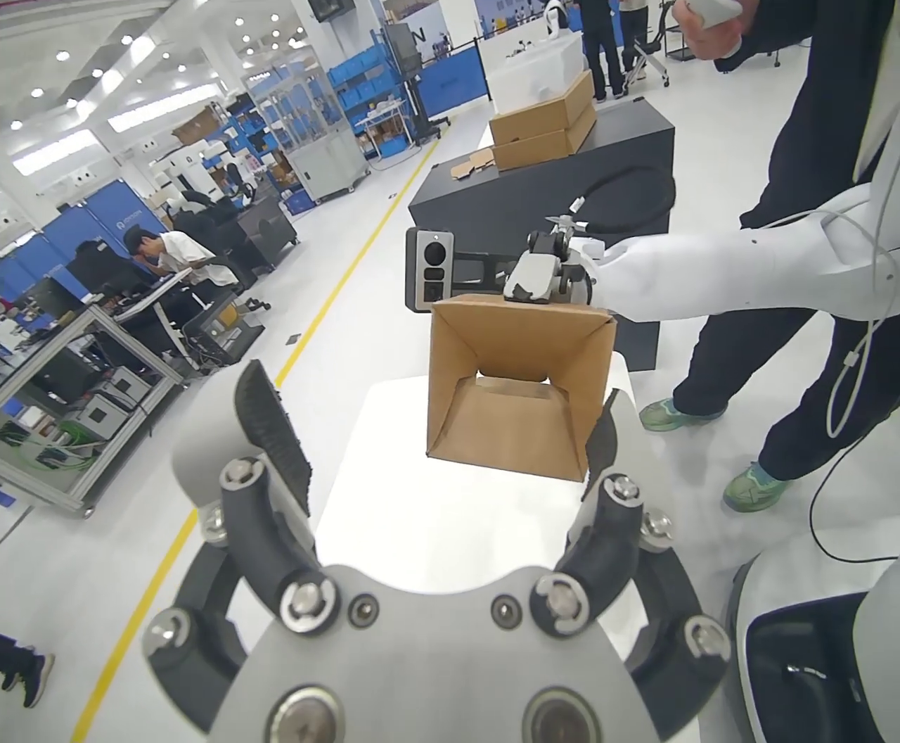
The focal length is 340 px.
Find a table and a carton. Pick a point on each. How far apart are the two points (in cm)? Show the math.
Table: pixel (367, 452), depth ≈ 73.7 cm
Carton: pixel (516, 395), depth ≈ 17.8 cm
Gap across the image ≈ 25.2 cm
Depth gap = 73.7 - 17.8 = 55.9 cm
Distance = sqrt(gap across the image^2 + depth gap^2) = sqrt(25.2^2 + 55.9^2) = 61.3 cm
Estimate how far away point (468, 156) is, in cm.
117.0
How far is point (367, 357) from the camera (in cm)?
211.5
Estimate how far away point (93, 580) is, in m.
1.68
